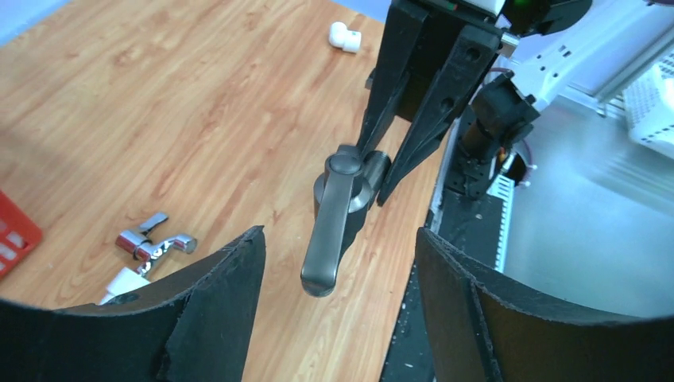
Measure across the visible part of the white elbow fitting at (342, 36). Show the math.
Real size ≈ 6.2 cm
Endpoints: (330, 30), (360, 44)
Size in pixels = √((360 - 330)² + (44 - 30)²) = 33 px
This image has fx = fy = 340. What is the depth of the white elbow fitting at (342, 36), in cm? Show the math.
Depth = focal length × real size / size in pixels = 340 × 6.2 / 33 = 63.9 cm
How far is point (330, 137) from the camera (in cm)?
56.2
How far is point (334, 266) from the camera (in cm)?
13.2
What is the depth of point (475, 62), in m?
0.19
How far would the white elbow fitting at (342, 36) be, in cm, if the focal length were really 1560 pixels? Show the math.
Depth = focal length × real size / size in pixels = 1560 × 6.2 / 33 = 293.1 cm
